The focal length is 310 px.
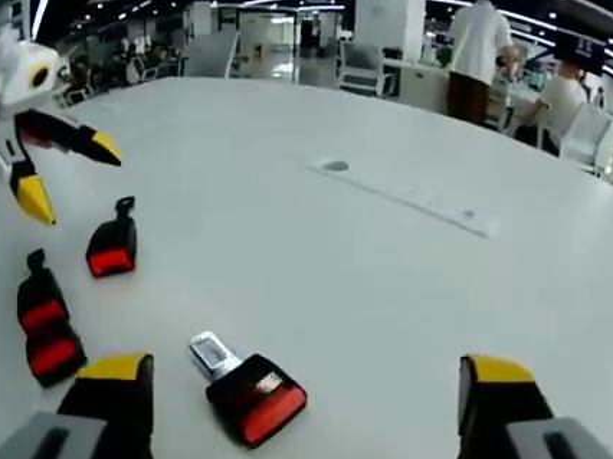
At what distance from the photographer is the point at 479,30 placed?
137.9 cm

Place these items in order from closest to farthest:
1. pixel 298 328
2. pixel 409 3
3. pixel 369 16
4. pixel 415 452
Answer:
pixel 415 452, pixel 298 328, pixel 409 3, pixel 369 16

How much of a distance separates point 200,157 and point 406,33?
540.9 centimetres

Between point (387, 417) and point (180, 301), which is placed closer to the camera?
point (387, 417)

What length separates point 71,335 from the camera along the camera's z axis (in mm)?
174

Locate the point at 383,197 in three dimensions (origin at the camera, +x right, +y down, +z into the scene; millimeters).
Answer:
(102, -41, 391)

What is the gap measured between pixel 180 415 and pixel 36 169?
2.272 ft

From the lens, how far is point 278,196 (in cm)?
38.5

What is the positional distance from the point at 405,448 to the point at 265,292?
16.7 centimetres

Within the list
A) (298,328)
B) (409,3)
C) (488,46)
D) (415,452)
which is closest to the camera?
(415,452)

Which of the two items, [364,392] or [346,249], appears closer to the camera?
[364,392]

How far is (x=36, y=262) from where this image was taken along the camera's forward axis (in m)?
0.25

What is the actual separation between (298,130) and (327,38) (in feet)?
20.00

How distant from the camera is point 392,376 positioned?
0.627 ft

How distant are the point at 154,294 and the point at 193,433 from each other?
0.439 feet

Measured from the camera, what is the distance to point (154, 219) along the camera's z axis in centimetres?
33.8

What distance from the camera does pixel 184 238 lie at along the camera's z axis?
30.9cm

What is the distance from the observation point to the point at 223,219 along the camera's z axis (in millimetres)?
340

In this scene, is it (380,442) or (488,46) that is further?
(488,46)

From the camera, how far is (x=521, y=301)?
24.1 cm

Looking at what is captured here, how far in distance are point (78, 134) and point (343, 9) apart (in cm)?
678.9

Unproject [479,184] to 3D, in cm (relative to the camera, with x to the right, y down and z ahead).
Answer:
(28.6, -7.2, 44.1)

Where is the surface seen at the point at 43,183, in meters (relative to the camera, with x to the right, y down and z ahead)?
(-0.518, -0.090, 0.430)
